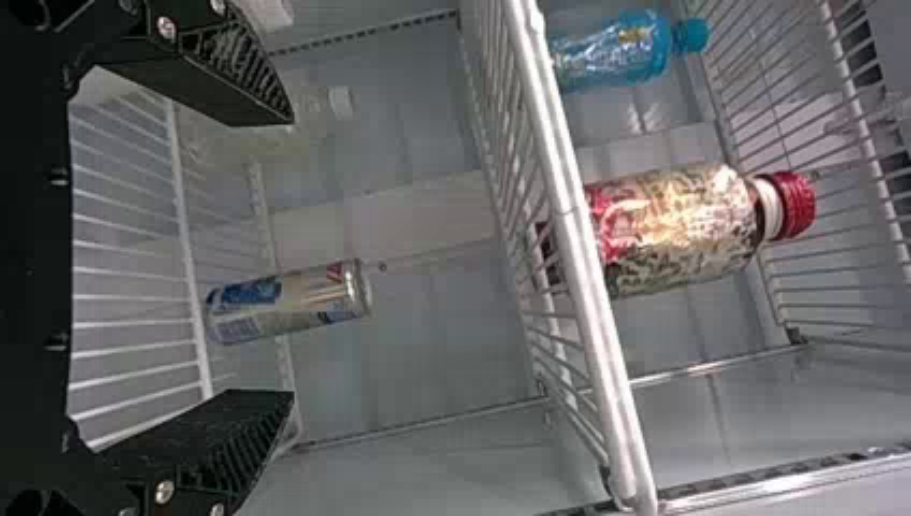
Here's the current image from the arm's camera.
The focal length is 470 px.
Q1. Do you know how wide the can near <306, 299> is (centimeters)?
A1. 4.9 centimetres.

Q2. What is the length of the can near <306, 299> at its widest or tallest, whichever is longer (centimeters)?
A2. 13.7 centimetres.

